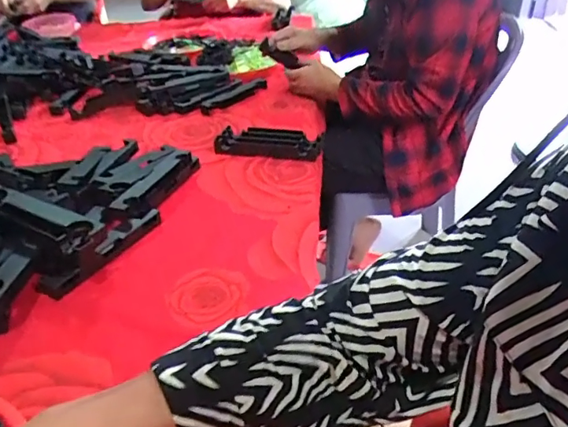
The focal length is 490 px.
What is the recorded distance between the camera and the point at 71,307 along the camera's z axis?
1.967 feet

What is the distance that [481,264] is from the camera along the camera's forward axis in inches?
11.33

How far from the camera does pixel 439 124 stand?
1.061 m

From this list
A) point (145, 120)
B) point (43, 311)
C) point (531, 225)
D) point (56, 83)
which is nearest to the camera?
point (531, 225)

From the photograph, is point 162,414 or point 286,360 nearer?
point 162,414

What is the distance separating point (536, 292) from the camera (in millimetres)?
250

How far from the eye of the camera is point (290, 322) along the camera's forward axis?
35.3 centimetres

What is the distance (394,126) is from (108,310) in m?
0.713

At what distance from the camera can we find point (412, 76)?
97.2 centimetres

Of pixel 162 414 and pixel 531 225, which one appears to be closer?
pixel 531 225

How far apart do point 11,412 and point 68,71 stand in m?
1.008

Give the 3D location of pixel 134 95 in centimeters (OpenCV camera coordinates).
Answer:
(-34.5, -27.2, 113.9)

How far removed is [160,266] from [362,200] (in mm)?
652

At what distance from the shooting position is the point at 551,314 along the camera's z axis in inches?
9.54

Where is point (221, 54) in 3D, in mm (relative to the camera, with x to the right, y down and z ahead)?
(-163, -413, 1282)

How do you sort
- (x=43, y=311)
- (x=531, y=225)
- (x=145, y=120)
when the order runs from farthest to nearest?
1. (x=145, y=120)
2. (x=43, y=311)
3. (x=531, y=225)

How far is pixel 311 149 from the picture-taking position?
93.4 cm

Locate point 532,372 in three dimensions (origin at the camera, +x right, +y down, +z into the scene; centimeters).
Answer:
(12.2, 7.8, 24.3)

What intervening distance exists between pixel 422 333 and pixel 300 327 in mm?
85

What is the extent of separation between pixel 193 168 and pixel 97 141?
0.311 metres

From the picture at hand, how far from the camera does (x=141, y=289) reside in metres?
0.628

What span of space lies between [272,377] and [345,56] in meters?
1.036

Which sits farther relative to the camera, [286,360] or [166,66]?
[166,66]
